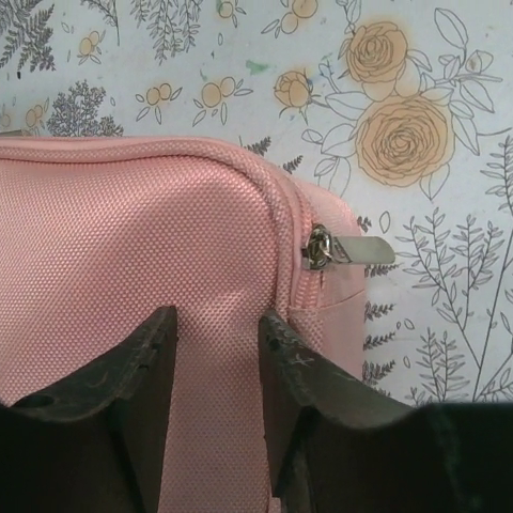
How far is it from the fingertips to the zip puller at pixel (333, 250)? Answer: The gap is 4.4 cm.
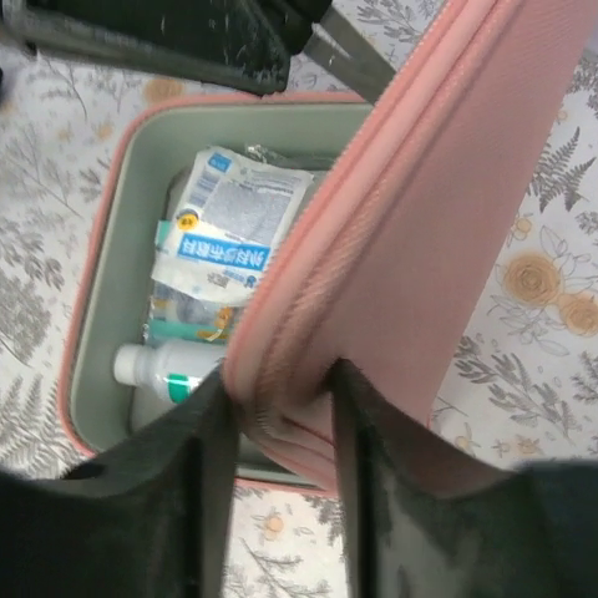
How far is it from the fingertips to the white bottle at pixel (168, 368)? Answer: The gap is 23.6 cm.
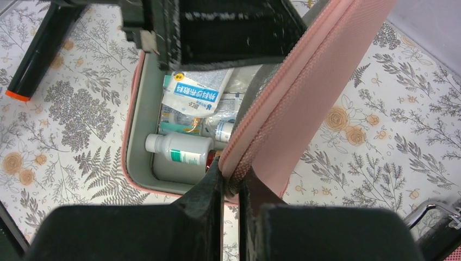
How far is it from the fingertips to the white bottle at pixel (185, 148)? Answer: The gap is 20.5 cm.
